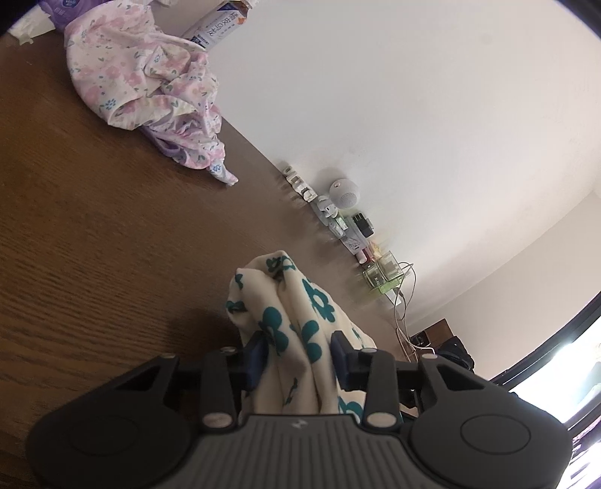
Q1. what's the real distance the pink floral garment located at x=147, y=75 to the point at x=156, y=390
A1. 286 millimetres

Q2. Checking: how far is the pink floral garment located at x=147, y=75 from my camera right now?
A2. 196 millimetres

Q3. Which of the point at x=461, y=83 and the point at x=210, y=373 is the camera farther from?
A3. The point at x=461, y=83

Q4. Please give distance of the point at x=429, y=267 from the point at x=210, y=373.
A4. 1332 millimetres

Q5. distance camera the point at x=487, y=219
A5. 1078 millimetres

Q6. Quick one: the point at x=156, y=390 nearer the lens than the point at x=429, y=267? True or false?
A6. True

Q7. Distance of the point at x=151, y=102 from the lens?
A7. 186 millimetres

